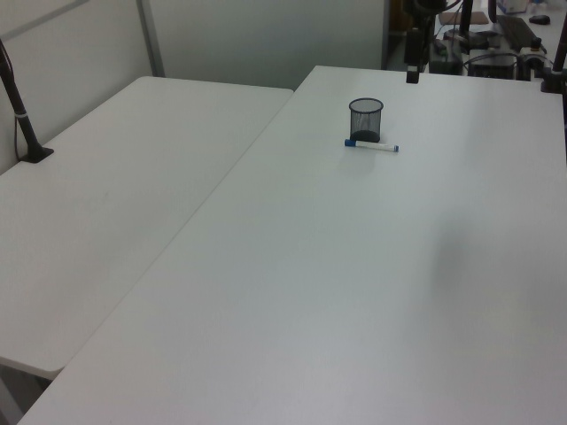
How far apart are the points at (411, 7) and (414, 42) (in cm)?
5.7
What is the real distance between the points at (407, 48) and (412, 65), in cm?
3.9
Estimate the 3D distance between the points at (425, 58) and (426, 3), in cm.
14.8
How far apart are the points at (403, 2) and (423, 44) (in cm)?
7.9
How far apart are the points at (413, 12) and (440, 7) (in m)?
0.04
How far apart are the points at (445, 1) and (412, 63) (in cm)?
11.2
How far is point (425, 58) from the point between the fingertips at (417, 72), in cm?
4.4
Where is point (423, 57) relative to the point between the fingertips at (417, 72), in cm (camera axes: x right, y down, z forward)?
1.7, -3.4, 2.2
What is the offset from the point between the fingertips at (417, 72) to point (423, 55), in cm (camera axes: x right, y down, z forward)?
1.7, -3.7, 2.1
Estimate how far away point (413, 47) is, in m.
0.91
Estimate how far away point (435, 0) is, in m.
0.89
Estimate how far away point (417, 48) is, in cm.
90.6
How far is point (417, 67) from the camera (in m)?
0.95
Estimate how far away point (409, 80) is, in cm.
96.0
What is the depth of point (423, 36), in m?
0.93
